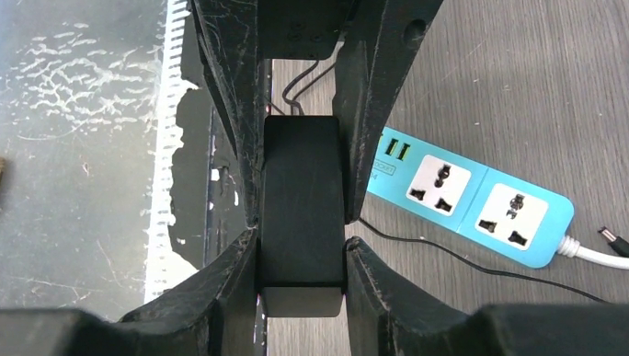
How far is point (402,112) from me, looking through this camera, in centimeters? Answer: 32.2cm from the camera.
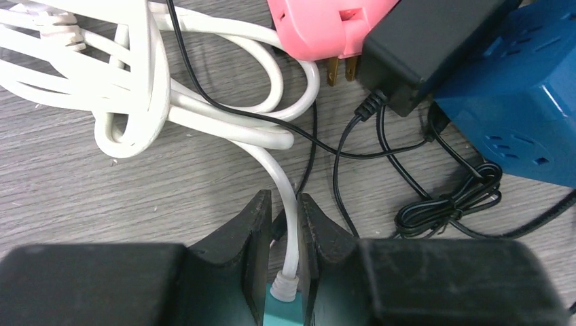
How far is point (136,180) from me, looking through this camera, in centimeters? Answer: 16.4cm from the camera.
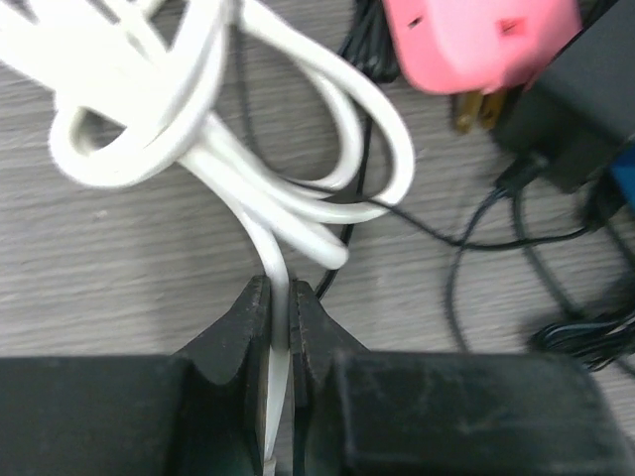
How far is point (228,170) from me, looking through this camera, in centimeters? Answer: 13.4cm from the camera.
